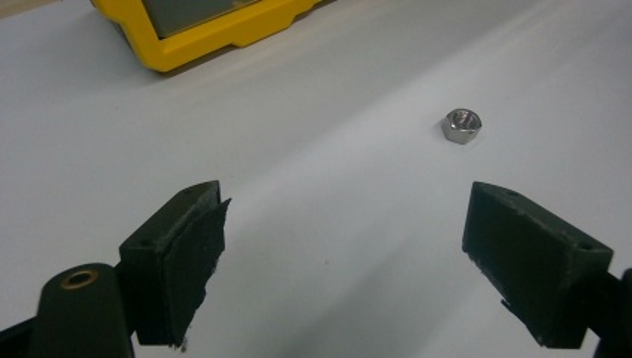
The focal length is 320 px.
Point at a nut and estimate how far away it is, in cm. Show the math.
Location: (461, 124)
Edges: (447, 139), (473, 114)
Apparent span = sqrt((473 - 447)^2 + (139 - 114)^2) = 36 px
Actual span: about 2.5 cm
Depth = focal length * actual span / apparent span = 320 * 2.5 / 36 = 22.2 cm
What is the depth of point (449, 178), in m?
0.206
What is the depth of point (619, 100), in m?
0.244
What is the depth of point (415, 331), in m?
0.156
